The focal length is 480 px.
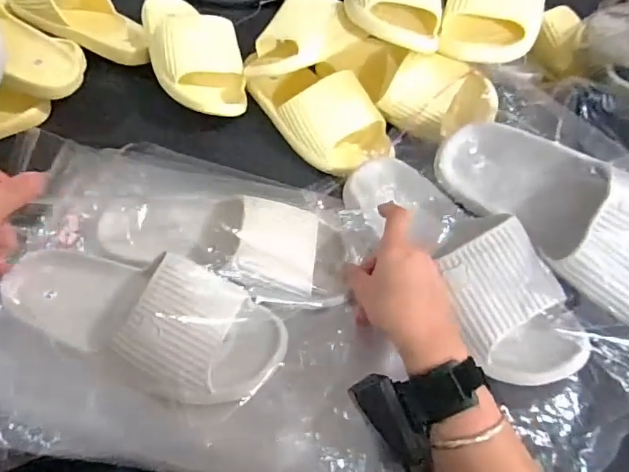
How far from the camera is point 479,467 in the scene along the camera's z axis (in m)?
0.35

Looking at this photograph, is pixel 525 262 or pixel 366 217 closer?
pixel 525 262

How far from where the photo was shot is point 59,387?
0.41 metres

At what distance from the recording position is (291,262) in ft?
1.49

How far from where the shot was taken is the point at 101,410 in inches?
15.51

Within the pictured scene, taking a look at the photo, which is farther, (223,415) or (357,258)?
(357,258)

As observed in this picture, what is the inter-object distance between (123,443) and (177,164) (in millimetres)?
309

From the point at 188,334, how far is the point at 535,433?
0.31m

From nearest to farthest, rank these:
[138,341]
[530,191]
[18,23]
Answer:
[138,341] → [530,191] → [18,23]

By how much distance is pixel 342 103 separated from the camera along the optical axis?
59.7 cm

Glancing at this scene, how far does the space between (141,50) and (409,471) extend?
60.0 centimetres

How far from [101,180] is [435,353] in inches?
15.75

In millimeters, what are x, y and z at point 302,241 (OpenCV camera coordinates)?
(-12, 5, 470)

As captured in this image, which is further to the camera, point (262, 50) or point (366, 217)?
point (262, 50)

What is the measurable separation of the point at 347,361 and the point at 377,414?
0.216ft

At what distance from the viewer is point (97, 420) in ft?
1.28

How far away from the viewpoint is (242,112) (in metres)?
0.63

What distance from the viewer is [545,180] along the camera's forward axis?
0.48 m

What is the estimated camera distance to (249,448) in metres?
0.39

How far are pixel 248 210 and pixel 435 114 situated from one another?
250 mm

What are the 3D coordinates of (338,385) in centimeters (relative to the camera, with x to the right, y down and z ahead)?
(2.1, 13.0, 41.9)

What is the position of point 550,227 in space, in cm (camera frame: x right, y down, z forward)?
(22.8, -0.8, 48.2)

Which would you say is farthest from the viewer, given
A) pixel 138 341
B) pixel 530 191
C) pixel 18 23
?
pixel 18 23
